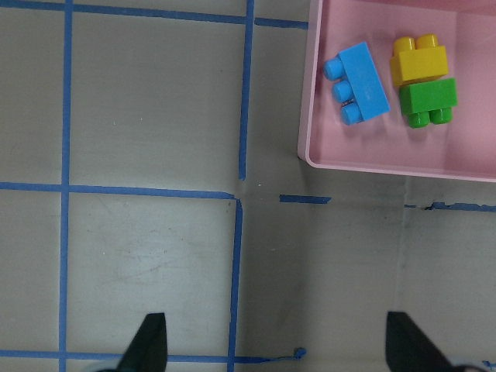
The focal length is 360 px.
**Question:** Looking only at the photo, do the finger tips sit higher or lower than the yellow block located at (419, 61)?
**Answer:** lower

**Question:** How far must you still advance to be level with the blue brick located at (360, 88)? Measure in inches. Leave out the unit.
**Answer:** 13.0

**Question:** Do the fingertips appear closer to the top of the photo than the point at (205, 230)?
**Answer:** no

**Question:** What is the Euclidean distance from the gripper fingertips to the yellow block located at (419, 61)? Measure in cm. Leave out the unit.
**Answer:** 43.3

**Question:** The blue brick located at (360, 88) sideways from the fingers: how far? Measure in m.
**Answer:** right by 0.129

